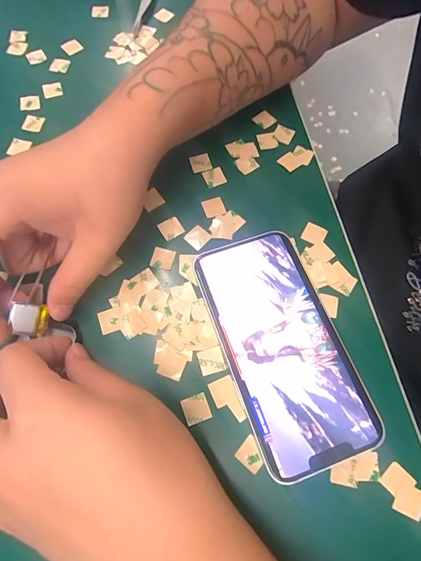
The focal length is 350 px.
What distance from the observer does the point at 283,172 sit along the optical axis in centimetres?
27.5

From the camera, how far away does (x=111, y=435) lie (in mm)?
146

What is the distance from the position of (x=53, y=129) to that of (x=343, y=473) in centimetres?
32.5

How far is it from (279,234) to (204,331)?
85 mm

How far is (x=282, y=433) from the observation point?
0.197 m

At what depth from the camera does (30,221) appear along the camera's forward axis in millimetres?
180

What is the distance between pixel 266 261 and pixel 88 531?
0.172 metres

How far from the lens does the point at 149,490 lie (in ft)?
0.456

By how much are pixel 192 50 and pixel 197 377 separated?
0.205 meters

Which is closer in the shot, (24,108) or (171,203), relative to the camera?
(171,203)

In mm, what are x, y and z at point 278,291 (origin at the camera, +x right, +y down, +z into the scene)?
(44, 7, 230)

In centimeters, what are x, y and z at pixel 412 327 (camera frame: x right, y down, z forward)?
(13.5, 3.1, 23.5)

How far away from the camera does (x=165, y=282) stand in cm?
24.0

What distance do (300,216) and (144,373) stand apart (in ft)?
0.509

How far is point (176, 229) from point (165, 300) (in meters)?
0.054

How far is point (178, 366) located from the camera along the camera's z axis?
218mm

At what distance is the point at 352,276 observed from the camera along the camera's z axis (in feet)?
0.795

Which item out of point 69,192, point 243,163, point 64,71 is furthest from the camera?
point 64,71

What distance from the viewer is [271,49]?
251 mm

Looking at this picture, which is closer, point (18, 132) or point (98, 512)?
point (98, 512)

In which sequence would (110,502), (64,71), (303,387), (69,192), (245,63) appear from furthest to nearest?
(64,71), (245,63), (303,387), (69,192), (110,502)

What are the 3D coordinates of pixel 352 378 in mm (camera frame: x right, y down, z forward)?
(85, 58, 210)

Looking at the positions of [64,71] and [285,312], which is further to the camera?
[64,71]
